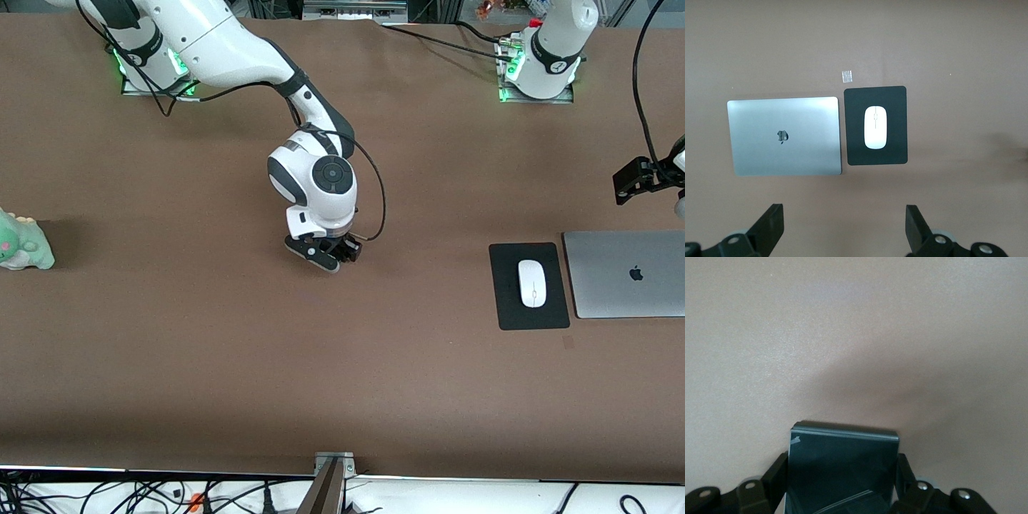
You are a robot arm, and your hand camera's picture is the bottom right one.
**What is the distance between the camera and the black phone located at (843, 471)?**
It's roughly 0.138 meters from the lens.

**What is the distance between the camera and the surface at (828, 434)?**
It's roughly 0.136 meters from the lens.

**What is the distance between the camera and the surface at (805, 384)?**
It's roughly 0.150 meters from the lens.

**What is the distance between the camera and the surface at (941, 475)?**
It's roughly 0.155 meters from the lens.

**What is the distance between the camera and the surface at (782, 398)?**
It's roughly 0.150 meters from the lens.

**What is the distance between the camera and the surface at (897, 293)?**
It's roughly 0.146 meters from the lens.

